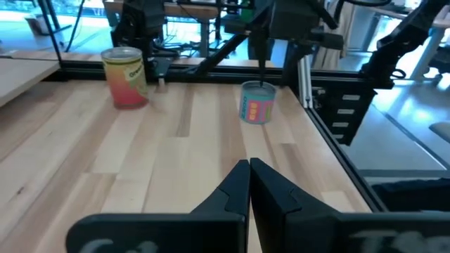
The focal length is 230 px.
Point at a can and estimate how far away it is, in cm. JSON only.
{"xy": [122, 57], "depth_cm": 38.8}
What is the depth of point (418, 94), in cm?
270.5
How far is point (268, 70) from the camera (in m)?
0.60
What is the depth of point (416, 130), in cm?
204.1
